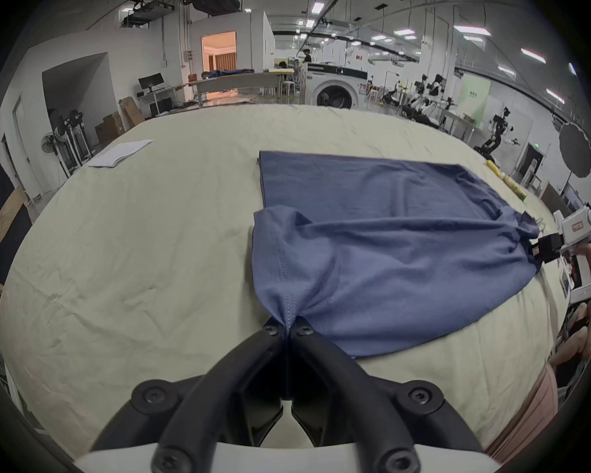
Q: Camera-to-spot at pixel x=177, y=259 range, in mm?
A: 169 mm
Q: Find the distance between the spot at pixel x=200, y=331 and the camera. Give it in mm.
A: 128 mm
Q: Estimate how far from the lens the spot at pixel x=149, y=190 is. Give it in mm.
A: 244 mm
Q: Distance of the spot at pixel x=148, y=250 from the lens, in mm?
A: 171 mm
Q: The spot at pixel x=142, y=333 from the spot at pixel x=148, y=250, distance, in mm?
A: 96 mm
